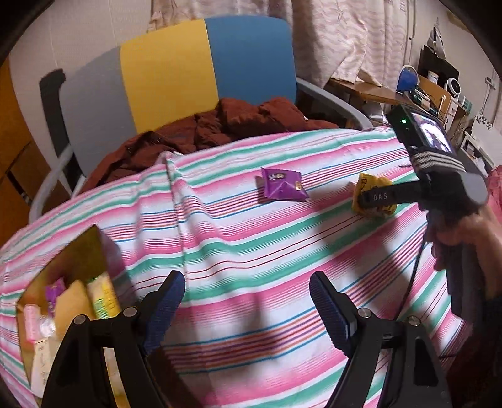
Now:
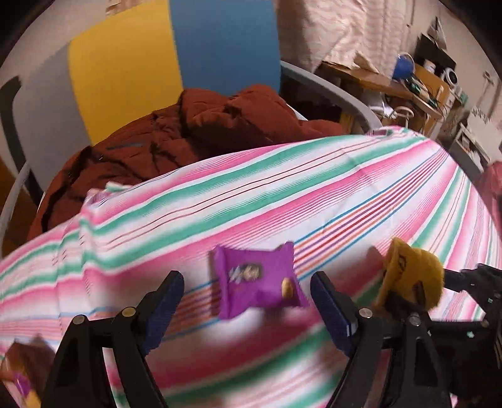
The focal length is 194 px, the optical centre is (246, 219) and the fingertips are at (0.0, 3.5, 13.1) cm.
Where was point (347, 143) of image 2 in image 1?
[337, 132]
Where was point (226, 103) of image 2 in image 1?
[259, 107]
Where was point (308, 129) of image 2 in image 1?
[311, 124]
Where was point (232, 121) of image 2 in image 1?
[264, 119]
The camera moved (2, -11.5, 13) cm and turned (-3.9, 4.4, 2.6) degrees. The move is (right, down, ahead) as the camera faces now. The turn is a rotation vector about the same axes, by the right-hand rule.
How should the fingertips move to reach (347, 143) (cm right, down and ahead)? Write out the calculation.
In image 1: (337, 132)
Lens distortion: too large to triangulate
Estimated depth ≈ 23.0 cm
Right of the camera ≈ 14.1 cm
Down from the camera ≈ -10.6 cm
From the fingertips = (right, down, depth) − fingertips = (14.1, -10.6, 23.0) − (0.0, 3.5, 13.1) = (14.1, -14.1, 9.9) cm
Between the fingers? no
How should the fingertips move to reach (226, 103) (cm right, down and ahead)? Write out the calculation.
In image 1: (259, 107)
Lens distortion: too large to triangulate
Estimated depth ≈ 25.9 cm
Right of the camera ≈ -3.0 cm
Down from the camera ≈ -18.0 cm
From the fingertips = (right, down, depth) − fingertips = (-3.0, -18.0, 25.9) − (0.0, 3.5, 13.1) = (-3.0, -21.5, 12.8) cm
Between the fingers? no
